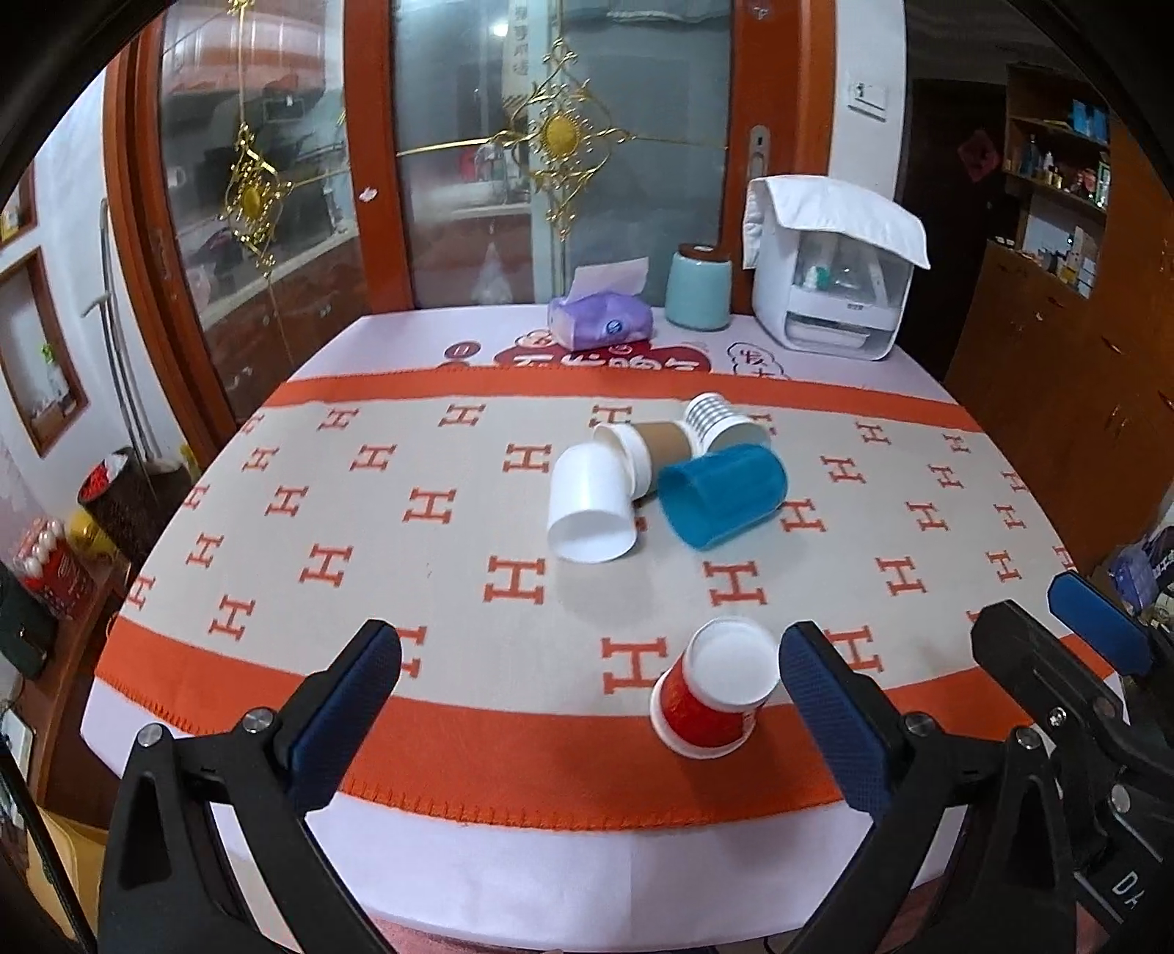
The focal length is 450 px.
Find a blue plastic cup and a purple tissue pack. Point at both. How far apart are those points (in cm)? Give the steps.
Blue plastic cup: at (715, 494), depth ≈ 33.5 cm
Purple tissue pack: at (601, 319), depth ≈ 61.1 cm
Gap in the image plane ≈ 26.4 cm
Depth gap = 61.1 − 33.5 = 27.6 cm
Total distance = √(gap in the image plane² + depth gap²) = √(26.4² + 27.6²) = 38.2 cm
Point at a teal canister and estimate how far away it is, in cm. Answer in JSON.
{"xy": [698, 273], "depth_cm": 62.9}
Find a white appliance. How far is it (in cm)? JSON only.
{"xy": [833, 253], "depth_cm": 55.7}
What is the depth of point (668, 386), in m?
0.555
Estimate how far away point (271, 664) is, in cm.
27.0
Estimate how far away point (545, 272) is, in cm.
77.8
